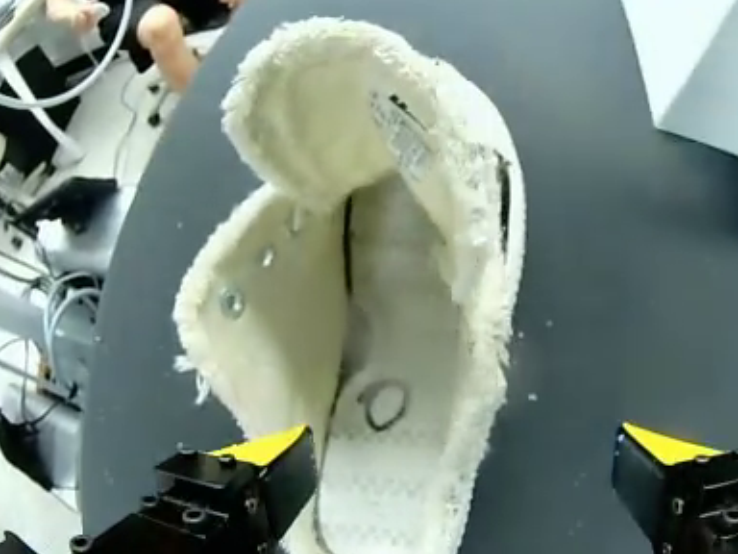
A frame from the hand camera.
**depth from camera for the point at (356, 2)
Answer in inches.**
About 12.1 in.

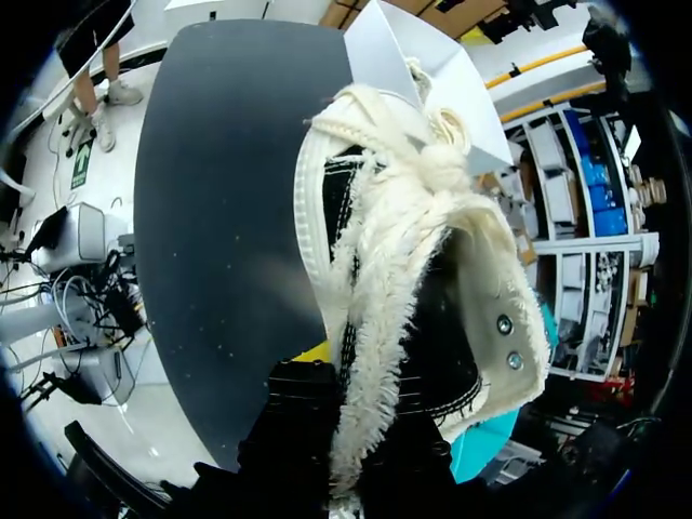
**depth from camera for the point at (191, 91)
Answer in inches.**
About 9.0 in.

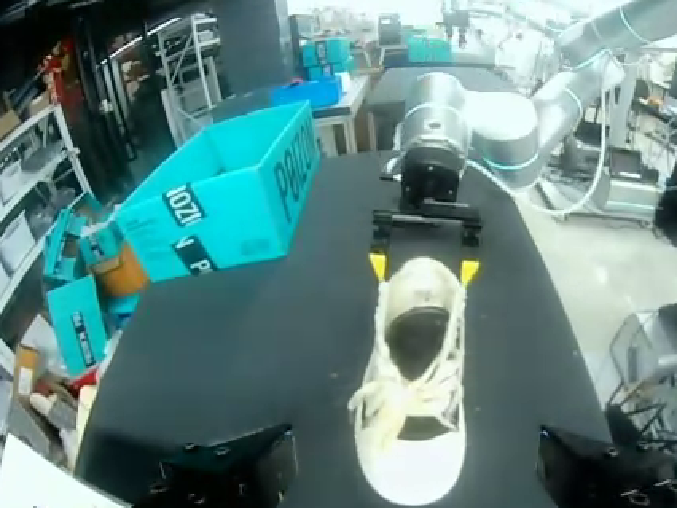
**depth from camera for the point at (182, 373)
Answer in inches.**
About 15.5 in.

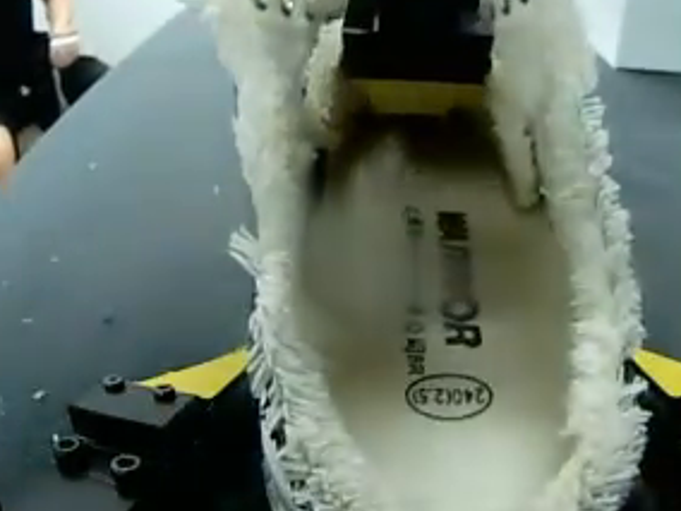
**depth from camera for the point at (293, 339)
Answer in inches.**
About 3.7 in.

